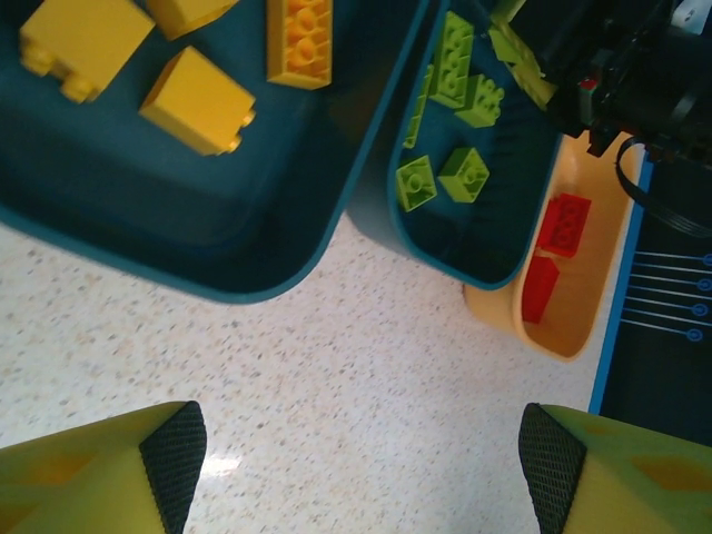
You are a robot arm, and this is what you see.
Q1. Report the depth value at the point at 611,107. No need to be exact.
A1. 25 centimeters, roughly.

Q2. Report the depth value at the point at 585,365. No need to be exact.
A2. 60 centimeters, roughly.

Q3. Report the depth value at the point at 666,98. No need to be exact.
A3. 22 centimeters, roughly.

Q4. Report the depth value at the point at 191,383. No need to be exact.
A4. 25 centimeters, roughly.

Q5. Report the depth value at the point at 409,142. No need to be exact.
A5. 32 centimeters, roughly.

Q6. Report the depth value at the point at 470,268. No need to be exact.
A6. 36 centimeters, roughly.

